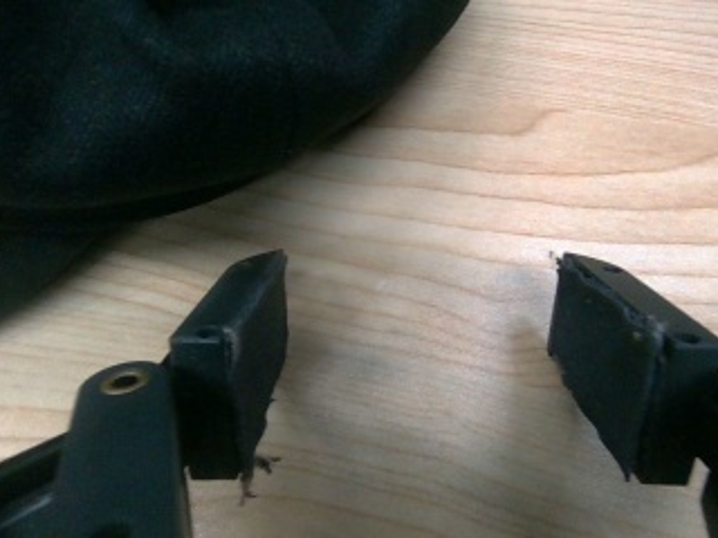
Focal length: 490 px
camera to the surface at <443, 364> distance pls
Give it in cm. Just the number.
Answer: 10.6
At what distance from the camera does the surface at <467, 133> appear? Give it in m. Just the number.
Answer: 0.139
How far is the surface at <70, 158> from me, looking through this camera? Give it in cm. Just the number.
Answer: 7.2
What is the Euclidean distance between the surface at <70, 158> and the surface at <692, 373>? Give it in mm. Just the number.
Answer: 91
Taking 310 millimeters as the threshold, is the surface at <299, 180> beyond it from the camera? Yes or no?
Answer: no
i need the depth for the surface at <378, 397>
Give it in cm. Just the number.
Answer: 10.3
